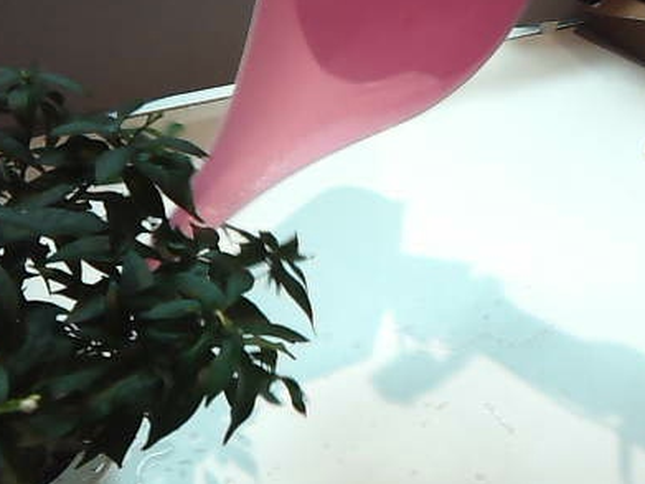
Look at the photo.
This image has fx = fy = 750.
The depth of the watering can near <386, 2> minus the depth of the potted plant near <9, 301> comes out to 170 mm.
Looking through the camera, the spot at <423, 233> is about 726 mm away.
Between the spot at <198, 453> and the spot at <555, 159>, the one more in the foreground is the spot at <198, 453>.
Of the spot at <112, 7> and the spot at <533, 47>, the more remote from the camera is the spot at <533, 47>.
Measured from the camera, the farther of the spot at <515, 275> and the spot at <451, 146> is the spot at <451, 146>.
